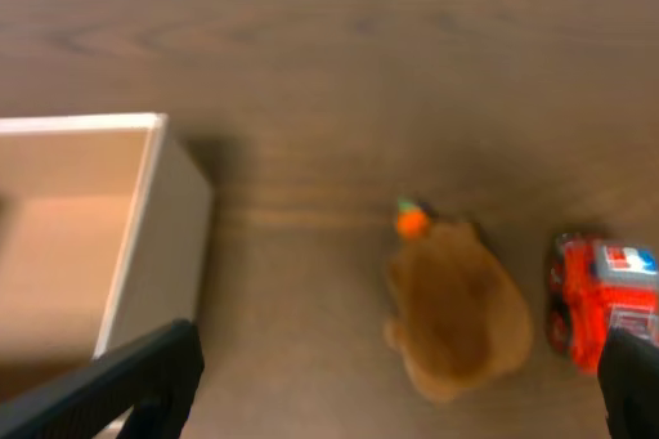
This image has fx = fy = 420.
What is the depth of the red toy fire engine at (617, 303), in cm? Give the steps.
Actual size ≈ 7.4 cm
Endpoints: (550, 303), (658, 303)
Size in pixels = 658 − 550 = 108 px
Distance from the camera = focal length × actual size ÷ size in pixels = 420 × 7.4 ÷ 108 = 28.8 cm
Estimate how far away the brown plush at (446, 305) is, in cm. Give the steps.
Actual size ≈ 10.4 cm
Endpoints: (408, 240), (490, 379)
Size in pixels = √((490 − 408)² + (379 − 240)²) = 161 px
Distance from the camera = focal length × actual size ÷ size in pixels = 420 × 10.4 ÷ 161 = 27.1 cm
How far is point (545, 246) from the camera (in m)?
0.346
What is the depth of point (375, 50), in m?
0.448
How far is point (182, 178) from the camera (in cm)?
31.0
